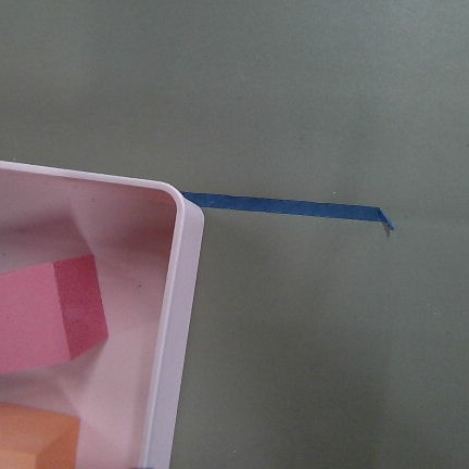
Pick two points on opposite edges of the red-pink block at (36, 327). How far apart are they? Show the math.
Real size ≈ 6.1 cm
Endpoints: (24, 268), (44, 367)
Apparent size = sqrt((44 - 24)^2 + (367 - 268)^2) = 101 px
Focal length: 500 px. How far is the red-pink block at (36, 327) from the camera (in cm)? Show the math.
Distance = focal length * real size / apparent size = 500 * 6.1 / 101 = 30.2 cm
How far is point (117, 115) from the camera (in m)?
0.367
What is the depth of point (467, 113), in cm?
34.5
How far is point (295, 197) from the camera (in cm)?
35.5
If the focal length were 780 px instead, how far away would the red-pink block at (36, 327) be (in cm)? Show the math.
Distance = focal length * real size / apparent size = 780 * 6.1 / 101 = 47.1 cm
